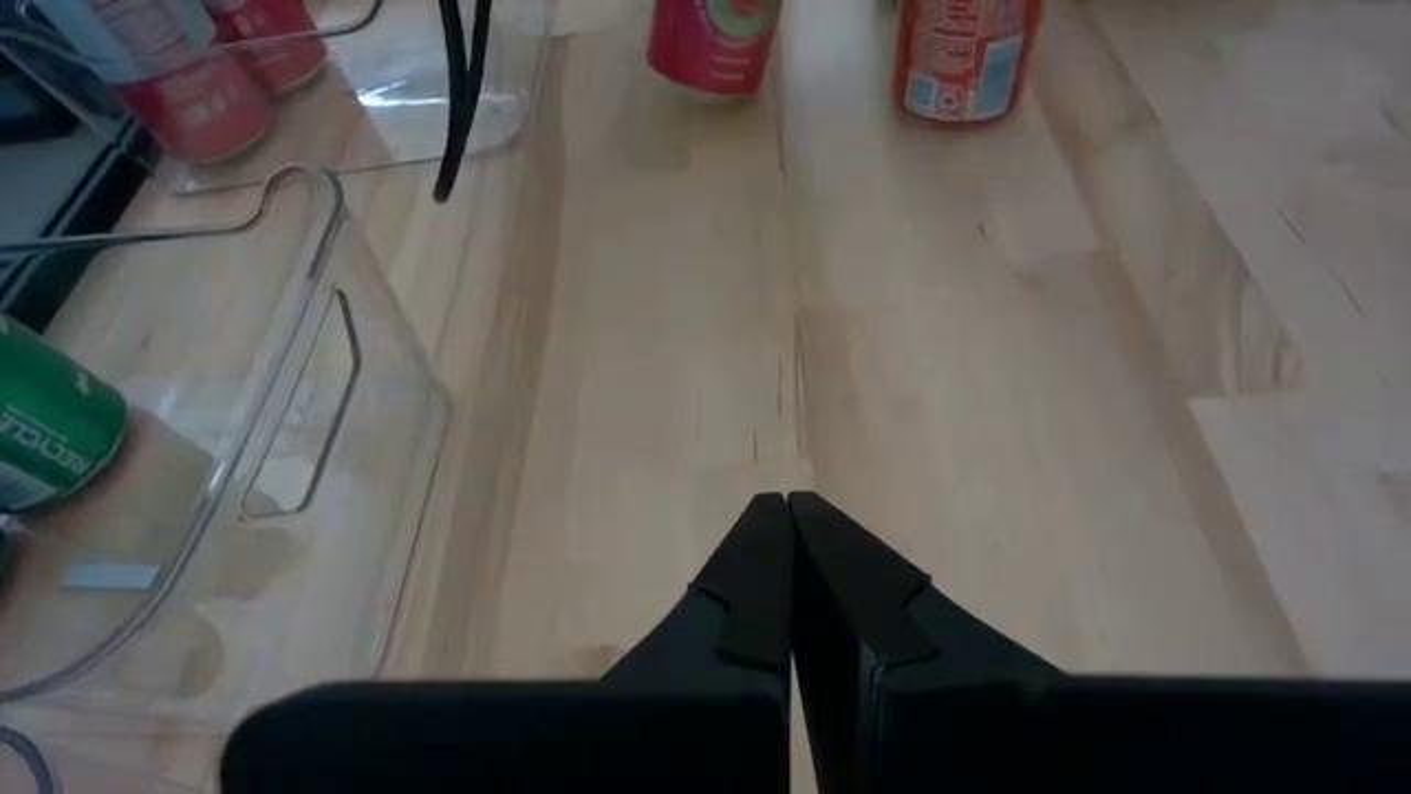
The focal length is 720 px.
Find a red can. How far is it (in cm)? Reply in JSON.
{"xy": [962, 36], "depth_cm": 32.6}
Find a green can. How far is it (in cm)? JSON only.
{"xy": [60, 409], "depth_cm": 28.3}
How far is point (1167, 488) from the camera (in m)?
0.244
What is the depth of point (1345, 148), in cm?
31.9
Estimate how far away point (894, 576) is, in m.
0.076
